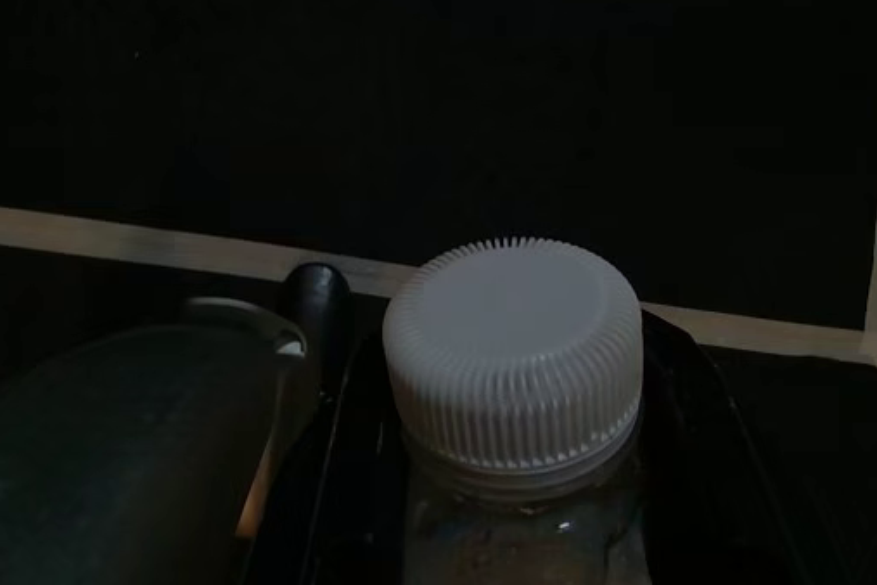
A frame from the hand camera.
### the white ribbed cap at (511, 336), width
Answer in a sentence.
I'd say 2.5 centimeters.

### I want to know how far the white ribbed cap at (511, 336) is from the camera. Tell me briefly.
Roughly 7.0 centimeters.

